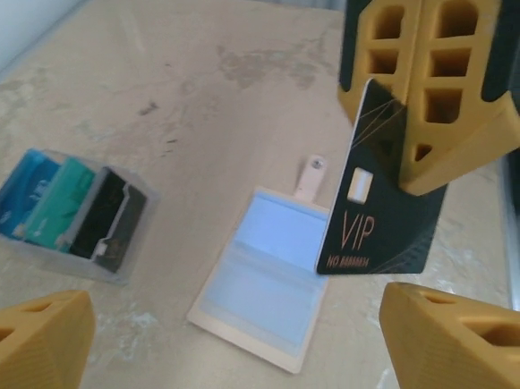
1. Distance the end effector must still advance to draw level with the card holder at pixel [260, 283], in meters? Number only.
0.178
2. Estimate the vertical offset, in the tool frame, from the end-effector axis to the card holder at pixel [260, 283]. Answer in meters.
down: 0.164
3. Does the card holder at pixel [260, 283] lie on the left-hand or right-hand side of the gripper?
right
